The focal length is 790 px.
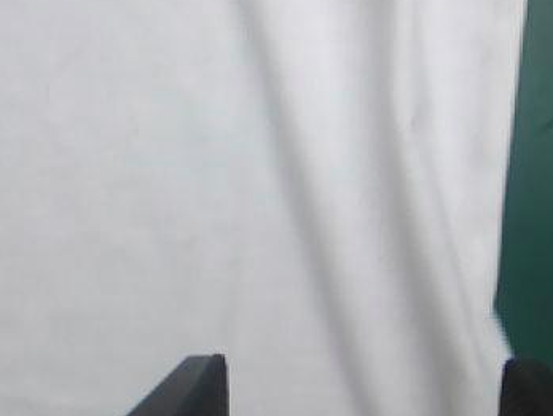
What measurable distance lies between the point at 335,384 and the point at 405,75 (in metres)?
0.10

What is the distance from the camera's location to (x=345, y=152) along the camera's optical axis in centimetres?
26.0

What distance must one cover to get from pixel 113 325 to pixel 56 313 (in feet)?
0.07

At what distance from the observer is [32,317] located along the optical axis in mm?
296

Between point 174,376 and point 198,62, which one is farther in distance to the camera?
point 198,62

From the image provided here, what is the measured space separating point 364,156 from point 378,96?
20mm

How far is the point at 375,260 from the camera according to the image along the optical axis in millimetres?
257

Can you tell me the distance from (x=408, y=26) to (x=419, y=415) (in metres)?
0.12

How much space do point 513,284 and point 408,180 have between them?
48mm

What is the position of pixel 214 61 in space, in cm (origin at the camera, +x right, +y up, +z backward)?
(-2.1, 5.0, -27.3)

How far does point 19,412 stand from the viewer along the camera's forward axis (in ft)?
0.98

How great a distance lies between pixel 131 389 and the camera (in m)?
0.29

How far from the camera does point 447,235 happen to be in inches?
9.63

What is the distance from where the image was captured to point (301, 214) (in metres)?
0.27

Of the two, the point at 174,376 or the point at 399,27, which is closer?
the point at 174,376

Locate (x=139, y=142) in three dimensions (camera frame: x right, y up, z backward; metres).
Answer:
(-0.048, 0.023, -0.282)

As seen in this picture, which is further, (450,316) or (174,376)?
(450,316)

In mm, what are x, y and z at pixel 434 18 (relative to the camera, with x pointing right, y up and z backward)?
(50, 61, -248)

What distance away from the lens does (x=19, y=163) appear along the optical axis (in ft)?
0.97

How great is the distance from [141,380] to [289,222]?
3.08 inches

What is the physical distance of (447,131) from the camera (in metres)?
0.25
